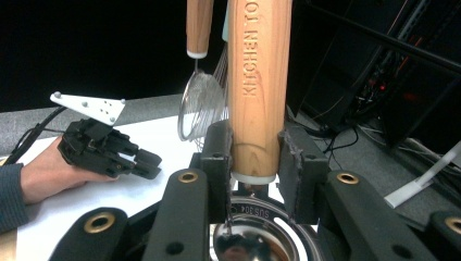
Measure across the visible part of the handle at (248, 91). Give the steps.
Physical size ≈ 2.3 cm
Endpoints: (228, 91), (285, 92)
Size in pixels = √((285 − 228)² + (92 − 91)²) = 57 px
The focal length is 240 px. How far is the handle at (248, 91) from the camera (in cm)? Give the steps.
Depth = focal length × physical size ÷ size in pixels = 240 × 2.3 ÷ 57 = 9.7 cm
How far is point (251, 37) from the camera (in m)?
0.088
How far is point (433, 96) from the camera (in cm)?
132.0
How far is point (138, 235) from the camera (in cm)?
6.4
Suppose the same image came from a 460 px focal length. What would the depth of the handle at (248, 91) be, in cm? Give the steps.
Depth = focal length × physical size ÷ size in pixels = 460 × 2.3 ÷ 57 = 18.6 cm
